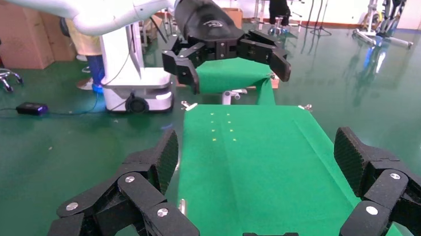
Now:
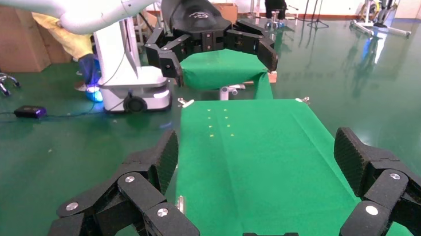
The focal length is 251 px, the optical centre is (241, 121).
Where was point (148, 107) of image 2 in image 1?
[150, 108]
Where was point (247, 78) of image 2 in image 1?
[250, 83]
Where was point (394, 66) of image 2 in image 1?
[395, 75]
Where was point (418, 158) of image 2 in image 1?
[417, 169]
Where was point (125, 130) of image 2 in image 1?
[126, 130]
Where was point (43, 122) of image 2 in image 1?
[44, 119]
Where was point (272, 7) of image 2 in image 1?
[276, 13]
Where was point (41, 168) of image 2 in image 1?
[41, 166]
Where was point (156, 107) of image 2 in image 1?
[158, 109]
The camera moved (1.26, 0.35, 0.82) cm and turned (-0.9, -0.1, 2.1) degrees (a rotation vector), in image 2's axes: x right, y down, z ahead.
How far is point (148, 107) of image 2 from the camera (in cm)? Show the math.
Match in image 1: (150, 108)
Lens distortion: small
Corrected for the turn = (150, 108) rotated by (0.9, 0.1, -2.1) degrees = (150, 107)
Parallax in x = 150 - 148 = 2 px, too small to triangulate
Depth ~ 199.6 cm
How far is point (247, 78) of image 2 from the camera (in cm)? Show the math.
Match in image 1: (250, 83)
Lens distortion: small
Corrected for the turn = (250, 83) rotated by (0.9, 0.1, -2.1) degrees = (249, 79)
Parallax in x = 249 - 247 = 2 px, too small to triangulate
Depth ~ 149.4 cm
